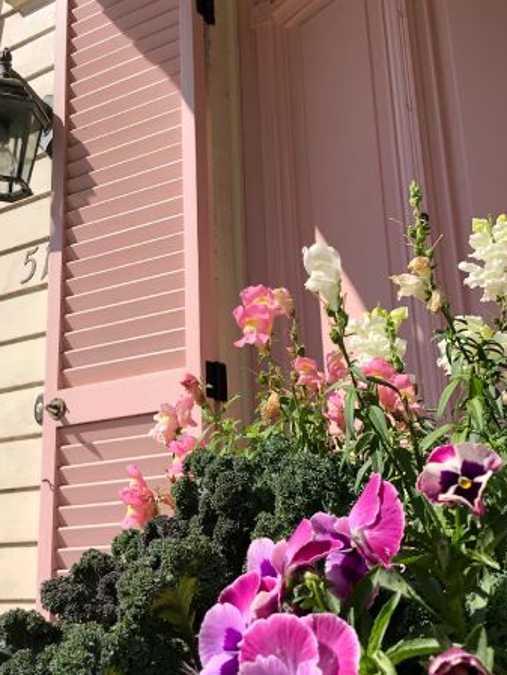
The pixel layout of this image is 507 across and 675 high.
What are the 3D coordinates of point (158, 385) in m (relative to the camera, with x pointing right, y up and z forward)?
(-0.27, -0.13, 2.52)

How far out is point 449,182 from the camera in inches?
97.1

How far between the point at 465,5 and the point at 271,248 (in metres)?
0.88

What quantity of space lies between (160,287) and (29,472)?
31.0 inches

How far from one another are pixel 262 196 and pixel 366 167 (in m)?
0.36

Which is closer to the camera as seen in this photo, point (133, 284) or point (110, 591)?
point (110, 591)

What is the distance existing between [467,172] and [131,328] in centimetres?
105

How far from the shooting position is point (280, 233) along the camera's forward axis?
2.74 metres

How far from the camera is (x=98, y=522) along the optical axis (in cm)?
255

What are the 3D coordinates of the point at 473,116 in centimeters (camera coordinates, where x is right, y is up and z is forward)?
(60, 60, 247)

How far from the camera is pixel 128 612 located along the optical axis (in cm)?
116

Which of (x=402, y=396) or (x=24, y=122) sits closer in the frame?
(x=402, y=396)

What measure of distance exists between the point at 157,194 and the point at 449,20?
38.5 inches

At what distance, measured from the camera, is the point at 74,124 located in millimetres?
2985

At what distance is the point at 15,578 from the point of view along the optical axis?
2.83m

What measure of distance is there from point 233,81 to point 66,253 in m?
0.78

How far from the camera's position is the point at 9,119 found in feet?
9.47

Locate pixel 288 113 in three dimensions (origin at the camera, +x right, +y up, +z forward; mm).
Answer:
(109, 708, 2833)

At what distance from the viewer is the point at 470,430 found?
4.44ft

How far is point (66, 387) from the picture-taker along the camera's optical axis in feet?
9.04
